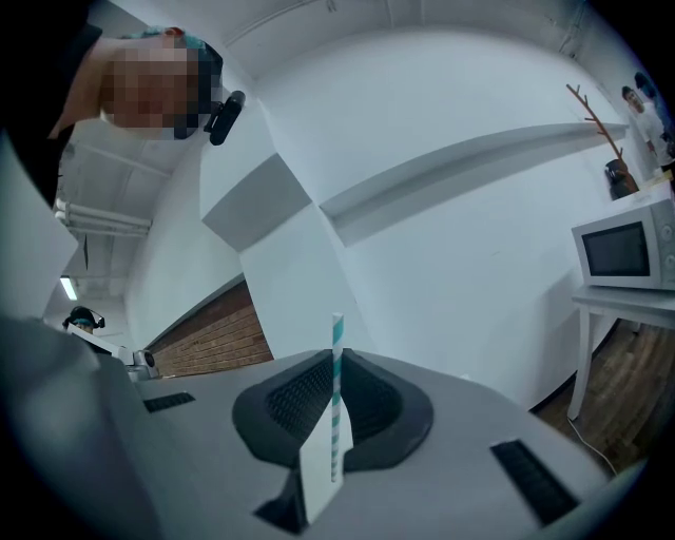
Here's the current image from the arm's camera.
Q: Estimate the camera's range to the surface at column 204, row 323. [mm]
A: 1054
Q: Estimate the camera's range to the surface at column 481, row 276. [mm]
A: 540
Q: Estimate the camera's range to the surface at column 375, row 149. [mm]
A: 533
Q: Estimate the camera's range to the surface at column 393, row 156. [mm]
A: 516
